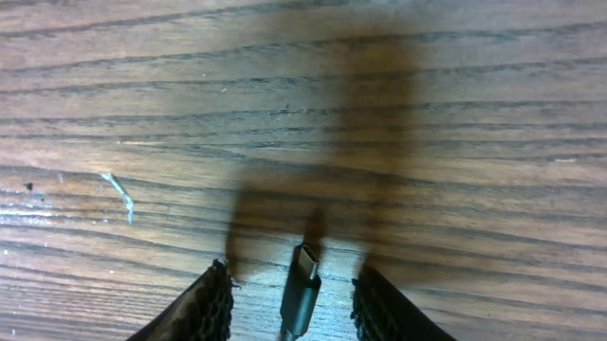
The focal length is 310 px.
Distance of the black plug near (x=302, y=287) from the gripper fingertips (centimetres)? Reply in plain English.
The black plug near (x=302, y=287) is 0.2 cm away.

